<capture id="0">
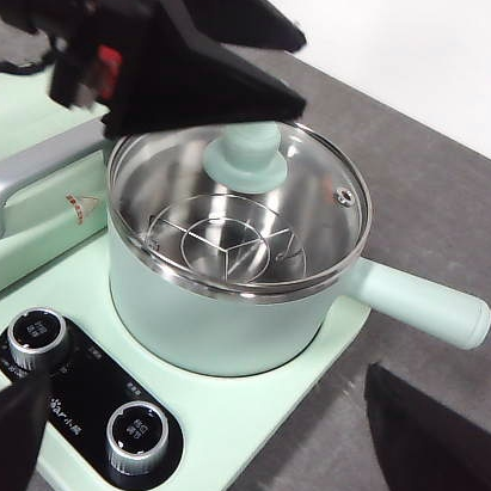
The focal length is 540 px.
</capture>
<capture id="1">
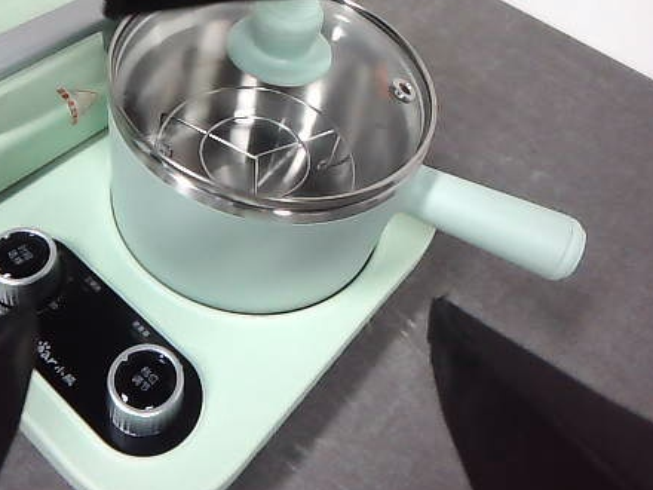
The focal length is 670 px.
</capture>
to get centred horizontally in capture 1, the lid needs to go right.
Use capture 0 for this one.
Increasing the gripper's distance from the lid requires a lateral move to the right.
